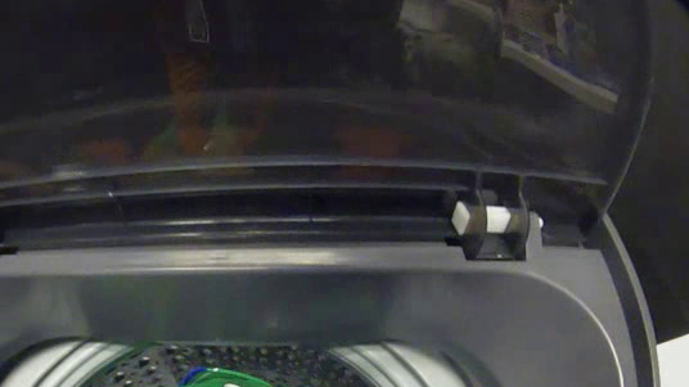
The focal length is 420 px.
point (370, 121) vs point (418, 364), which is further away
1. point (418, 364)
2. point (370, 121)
1
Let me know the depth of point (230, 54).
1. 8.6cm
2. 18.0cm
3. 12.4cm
3
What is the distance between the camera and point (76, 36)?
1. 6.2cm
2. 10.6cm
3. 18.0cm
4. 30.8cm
2
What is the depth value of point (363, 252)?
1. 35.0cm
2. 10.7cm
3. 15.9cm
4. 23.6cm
3
